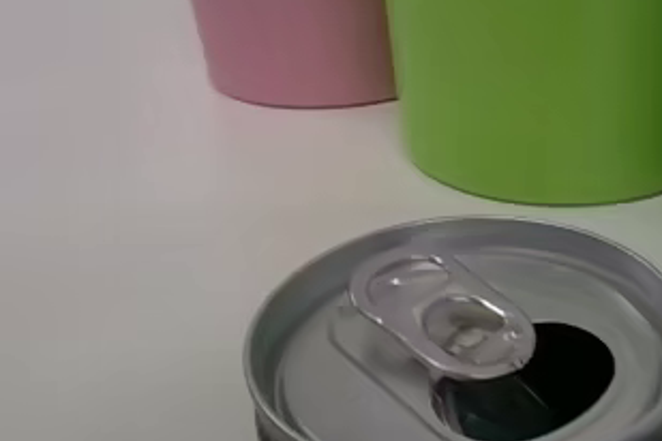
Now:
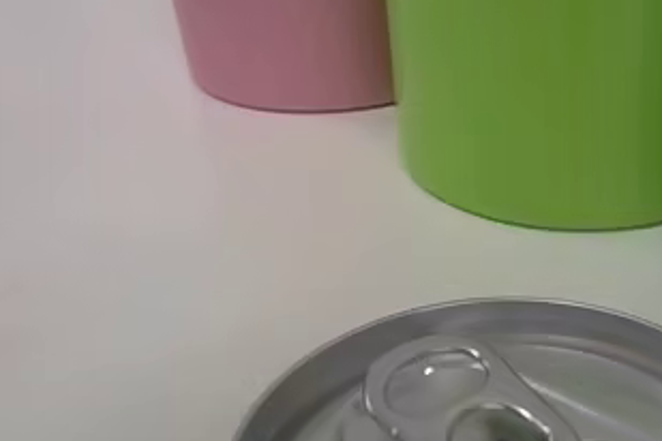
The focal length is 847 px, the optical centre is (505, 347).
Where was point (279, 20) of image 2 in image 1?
[290, 22]
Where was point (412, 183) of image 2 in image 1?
[413, 168]
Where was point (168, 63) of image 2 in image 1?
[188, 68]
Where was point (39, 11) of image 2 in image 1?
[69, 25]
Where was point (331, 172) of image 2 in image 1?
[338, 160]
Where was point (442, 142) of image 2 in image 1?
[439, 127]
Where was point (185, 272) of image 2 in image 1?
[203, 248]
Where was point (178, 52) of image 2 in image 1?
[198, 58]
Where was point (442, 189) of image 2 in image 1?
[440, 172]
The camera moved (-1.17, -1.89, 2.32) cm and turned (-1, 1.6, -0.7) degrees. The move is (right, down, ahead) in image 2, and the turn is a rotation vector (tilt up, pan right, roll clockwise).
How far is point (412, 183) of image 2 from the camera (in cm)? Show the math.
Match in image 1: (413, 168)
Lens distortion: small
With the camera's turn undone = (413, 168) rotated by (1, -1.6, 0.7) degrees = (391, 151)
Disparity in y = 151 - 183 = -32 px
Pixels from centre = 151 - 347 = -196 px
Depth = (focal length · move down - pixels from centre · move ahead) / disparity = (847 · (-1.89) - (-196) · 2.32) / (-32) = (-1600.83 - (-454.72)) / (-32) = -1146.11 / (-32) = 35.8 cm
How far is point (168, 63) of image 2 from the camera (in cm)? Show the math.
Match in image 1: (188, 68)
Lens distortion: small
With the camera's turn undone = (188, 68) rotated by (1, -1.6, 0.7) degrees = (162, 44)
Disparity in y = 44 - 63 = -19 px
Pixels from centre = 44 - 347 = -303 px
Depth = (focal length · move down - pixels from centre · move ahead) / disparity = (847 · (-1.89) - (-303) · 2.32) / (-19) = (-1600.83 - (-702.96)) / (-19) = -897.87 / (-19) = 47.3 cm
